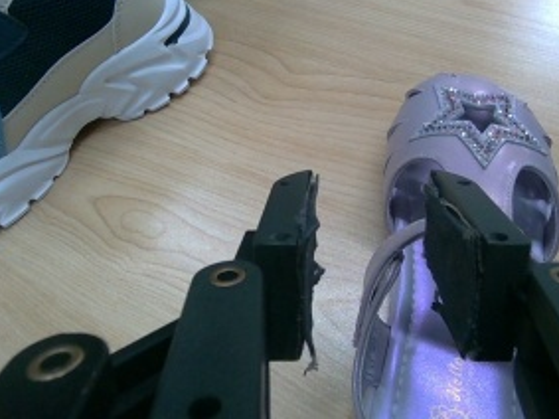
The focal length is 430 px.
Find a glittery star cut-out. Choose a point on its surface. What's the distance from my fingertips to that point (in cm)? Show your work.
Where the fingertips would meet: at (368, 206), depth ~ 11.2 cm
Glittery star cut-out: at (471, 111), depth ~ 16.5 cm
Ahead = object depth - fingertip depth = 16.5 - 11.2 = 5.3 cm
Right of the fingertips ~ 4.4 cm
Down from the fingertips ~ -3.3 cm
Distance = sqrt(ahead**2 + right**2 + down**2) = sqrt(5.3**2 + 4.4**2 + (-3.3)**2) = 7.6 cm
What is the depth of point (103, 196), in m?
0.21
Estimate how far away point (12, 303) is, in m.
0.18
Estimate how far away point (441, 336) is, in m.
0.15
